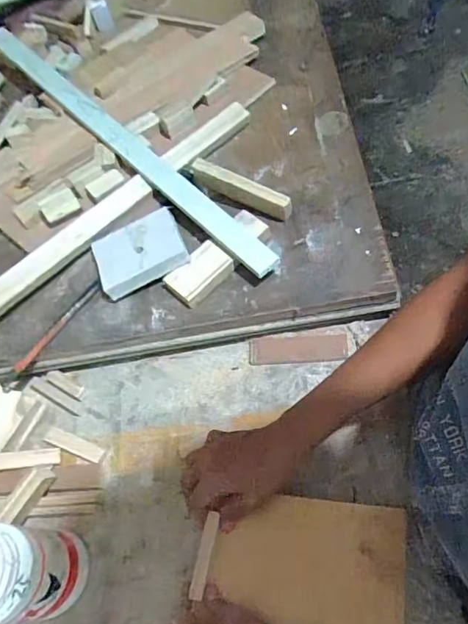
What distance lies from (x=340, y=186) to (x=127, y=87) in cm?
36.7

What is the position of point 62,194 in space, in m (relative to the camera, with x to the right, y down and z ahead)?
(-0.210, -0.147, 0.638)

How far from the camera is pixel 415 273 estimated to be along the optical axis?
1.57 metres

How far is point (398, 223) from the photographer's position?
5.362 ft

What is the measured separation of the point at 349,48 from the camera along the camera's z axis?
2377 mm

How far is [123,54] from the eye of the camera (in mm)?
747

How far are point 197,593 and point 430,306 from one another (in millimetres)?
323

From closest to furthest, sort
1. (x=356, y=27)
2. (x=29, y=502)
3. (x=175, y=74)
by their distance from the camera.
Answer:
(x=29, y=502) < (x=175, y=74) < (x=356, y=27)

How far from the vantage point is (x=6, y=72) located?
2.952 feet

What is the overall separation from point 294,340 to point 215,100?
0.39 meters

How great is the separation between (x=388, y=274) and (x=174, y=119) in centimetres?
36.9

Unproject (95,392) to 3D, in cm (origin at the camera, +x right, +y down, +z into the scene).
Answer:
(-15.9, 9.8, 57.1)

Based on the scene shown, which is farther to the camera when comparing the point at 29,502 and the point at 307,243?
the point at 307,243

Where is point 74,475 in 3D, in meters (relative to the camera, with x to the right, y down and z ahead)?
(-0.164, 0.176, 0.503)

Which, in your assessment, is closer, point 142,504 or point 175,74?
point 142,504

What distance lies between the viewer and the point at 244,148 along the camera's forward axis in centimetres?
64.1

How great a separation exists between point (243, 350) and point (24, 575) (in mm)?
299

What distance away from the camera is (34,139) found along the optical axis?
699 mm

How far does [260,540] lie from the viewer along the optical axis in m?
0.40

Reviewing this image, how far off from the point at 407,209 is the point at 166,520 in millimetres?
1519

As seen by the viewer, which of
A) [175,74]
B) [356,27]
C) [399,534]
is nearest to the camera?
[399,534]

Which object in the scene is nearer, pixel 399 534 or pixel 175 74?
pixel 399 534

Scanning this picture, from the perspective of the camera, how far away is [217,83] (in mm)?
714
